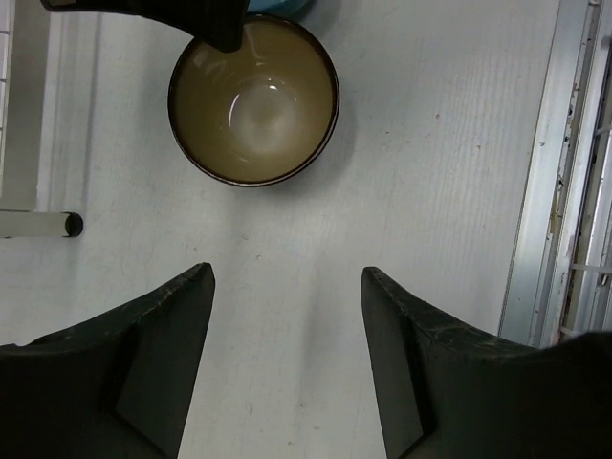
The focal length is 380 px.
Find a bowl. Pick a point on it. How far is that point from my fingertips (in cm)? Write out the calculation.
Where the fingertips would meet: pixel (285, 275), depth ≈ 14.9 cm
Bowl: pixel (253, 110), depth ≈ 29.0 cm
Ahead = object depth - fingertip depth = 29.0 - 14.9 = 14.1 cm
Right of the fingertips ≈ -2.9 cm
Down from the fingertips ≈ -11.2 cm
Total distance = √(ahead² + right² + down²) = √(14.1² + (-2.9)² + (-11.2)²) = 18.2 cm
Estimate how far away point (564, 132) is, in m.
0.268
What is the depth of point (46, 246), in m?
0.344
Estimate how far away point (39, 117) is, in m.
0.287
